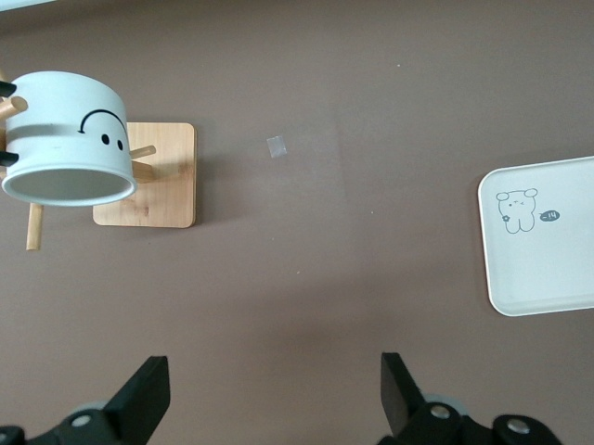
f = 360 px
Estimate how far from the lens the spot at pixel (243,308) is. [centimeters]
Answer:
55.9cm
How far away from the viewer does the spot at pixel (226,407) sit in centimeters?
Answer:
56.8cm
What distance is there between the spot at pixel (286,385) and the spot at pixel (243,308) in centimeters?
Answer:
13.8cm
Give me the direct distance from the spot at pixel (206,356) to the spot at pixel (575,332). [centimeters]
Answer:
56.2cm
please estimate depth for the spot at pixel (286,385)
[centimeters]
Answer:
56.0cm
